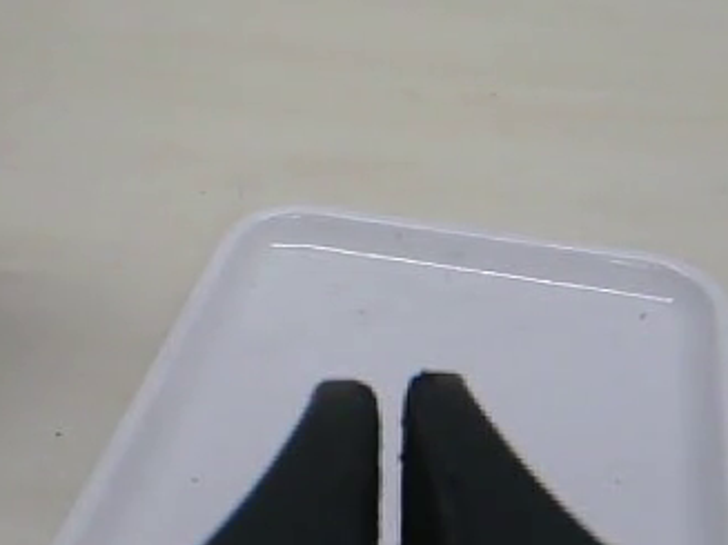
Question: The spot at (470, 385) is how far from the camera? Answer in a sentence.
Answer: From where the picture was taken, the spot at (470, 385) is about 0.404 m away.

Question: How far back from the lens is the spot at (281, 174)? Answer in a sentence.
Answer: The spot at (281, 174) lies at roughly 0.513 m from the camera.

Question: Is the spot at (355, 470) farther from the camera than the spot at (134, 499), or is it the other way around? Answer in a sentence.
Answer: As for the spot at (355, 470) and the spot at (134, 499), the farther away is the spot at (134, 499).

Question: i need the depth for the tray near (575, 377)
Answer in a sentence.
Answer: The estimated depth of the tray near (575, 377) from the camera is 0.411 m.

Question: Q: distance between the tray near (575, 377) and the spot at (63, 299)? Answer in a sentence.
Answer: The distance separating the tray near (575, 377) and the spot at (63, 299) is roughly 0.202 m.

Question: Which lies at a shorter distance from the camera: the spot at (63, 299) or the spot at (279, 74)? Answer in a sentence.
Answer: Between the spot at (63, 299) and the spot at (279, 74), the one that comes first in depth is the spot at (63, 299).

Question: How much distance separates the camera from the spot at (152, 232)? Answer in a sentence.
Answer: The camera sees the spot at (152, 232) at a depth of 0.475 m.

